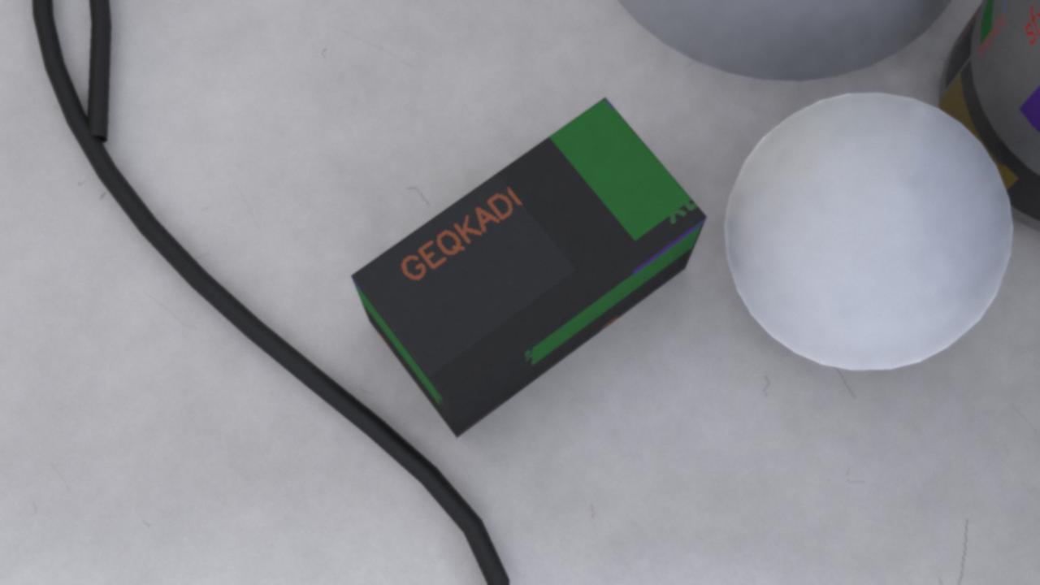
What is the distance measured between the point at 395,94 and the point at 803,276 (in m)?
0.13

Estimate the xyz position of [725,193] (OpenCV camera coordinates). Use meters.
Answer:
(0.056, -0.027, 0.351)

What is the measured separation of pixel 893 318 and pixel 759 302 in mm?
32

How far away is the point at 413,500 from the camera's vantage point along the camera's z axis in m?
0.33

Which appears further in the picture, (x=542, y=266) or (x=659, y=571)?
(x=659, y=571)

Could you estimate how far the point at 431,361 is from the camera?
29.4 cm

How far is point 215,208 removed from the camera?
349mm

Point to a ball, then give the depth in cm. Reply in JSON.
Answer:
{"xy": [868, 231], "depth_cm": 28.0}

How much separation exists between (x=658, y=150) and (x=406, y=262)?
0.293 ft

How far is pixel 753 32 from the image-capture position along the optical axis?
0.34 metres

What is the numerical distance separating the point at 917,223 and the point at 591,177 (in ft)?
0.25

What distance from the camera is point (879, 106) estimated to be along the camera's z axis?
0.964 feet

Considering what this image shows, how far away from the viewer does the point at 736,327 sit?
1.115 ft

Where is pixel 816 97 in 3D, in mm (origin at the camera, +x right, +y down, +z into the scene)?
(82, -54, 359)

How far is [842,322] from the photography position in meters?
0.29

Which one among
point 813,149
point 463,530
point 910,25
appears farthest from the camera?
point 910,25

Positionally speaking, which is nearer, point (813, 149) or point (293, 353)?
point (813, 149)

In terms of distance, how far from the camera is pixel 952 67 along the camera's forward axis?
1.125 feet
